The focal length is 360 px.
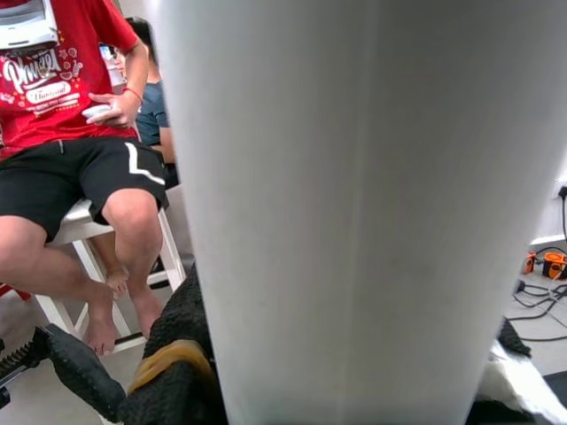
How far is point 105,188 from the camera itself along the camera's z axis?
2.966 ft

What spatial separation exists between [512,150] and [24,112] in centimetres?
123.8

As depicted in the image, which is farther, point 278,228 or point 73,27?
point 73,27

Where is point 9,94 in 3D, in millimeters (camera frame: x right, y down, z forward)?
(-748, -314, 968)

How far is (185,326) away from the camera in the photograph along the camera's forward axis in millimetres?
69

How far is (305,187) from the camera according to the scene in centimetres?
5.1

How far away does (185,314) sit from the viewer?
7.2cm

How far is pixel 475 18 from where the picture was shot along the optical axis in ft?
0.15

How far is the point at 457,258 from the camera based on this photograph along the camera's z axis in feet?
0.17

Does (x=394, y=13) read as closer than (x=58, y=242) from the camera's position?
Yes

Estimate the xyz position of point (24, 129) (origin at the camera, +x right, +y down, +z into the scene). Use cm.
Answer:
(-72.9, -22.4, 99.6)

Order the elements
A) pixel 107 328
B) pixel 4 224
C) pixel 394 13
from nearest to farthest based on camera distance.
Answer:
pixel 394 13, pixel 4 224, pixel 107 328

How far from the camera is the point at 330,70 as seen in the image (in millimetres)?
48

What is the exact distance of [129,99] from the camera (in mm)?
1008

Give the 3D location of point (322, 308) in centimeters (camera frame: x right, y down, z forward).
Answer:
(0.6, 1.5, 5.4)

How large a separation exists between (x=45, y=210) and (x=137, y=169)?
23.5cm

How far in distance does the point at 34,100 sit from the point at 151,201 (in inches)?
18.34

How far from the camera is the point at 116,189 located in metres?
0.89

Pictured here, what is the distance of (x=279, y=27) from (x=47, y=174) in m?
1.07

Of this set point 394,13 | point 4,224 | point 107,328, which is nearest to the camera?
point 394,13

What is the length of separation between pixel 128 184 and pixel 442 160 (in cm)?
95.0

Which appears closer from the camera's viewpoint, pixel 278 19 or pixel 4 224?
pixel 278 19

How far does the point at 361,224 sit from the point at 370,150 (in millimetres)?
11
